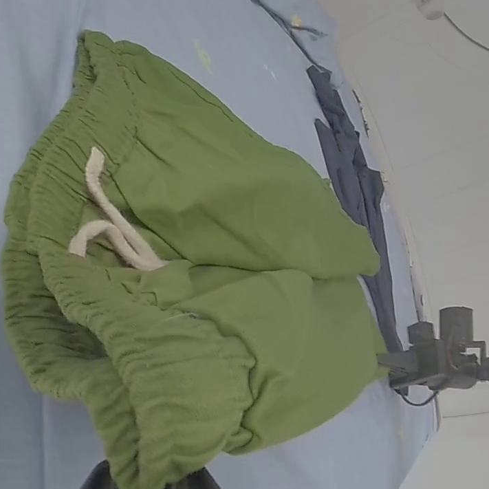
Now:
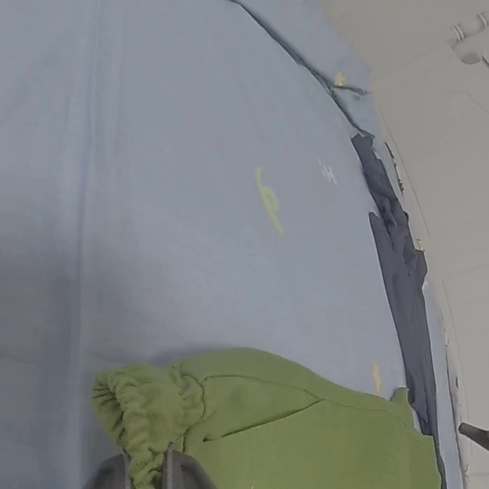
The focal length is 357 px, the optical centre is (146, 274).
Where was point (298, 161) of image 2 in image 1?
[236, 52]
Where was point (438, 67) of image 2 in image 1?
[403, 24]
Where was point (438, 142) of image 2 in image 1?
[402, 89]
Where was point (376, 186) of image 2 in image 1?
[327, 104]
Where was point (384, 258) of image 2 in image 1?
[328, 150]
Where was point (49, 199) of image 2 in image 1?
[62, 3]
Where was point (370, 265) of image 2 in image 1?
[309, 145]
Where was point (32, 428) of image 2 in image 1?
[49, 70]
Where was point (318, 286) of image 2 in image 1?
[244, 118]
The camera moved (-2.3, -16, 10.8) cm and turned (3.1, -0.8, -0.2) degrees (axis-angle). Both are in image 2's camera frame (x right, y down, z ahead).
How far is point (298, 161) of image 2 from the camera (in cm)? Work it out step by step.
In image 1: (236, 52)
Lens distortion: too large to triangulate
Depth ≈ 32.5 cm
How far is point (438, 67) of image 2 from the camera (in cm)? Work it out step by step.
In image 1: (403, 24)
Lens distortion: too large to triangulate
Depth ≈ 86.5 cm
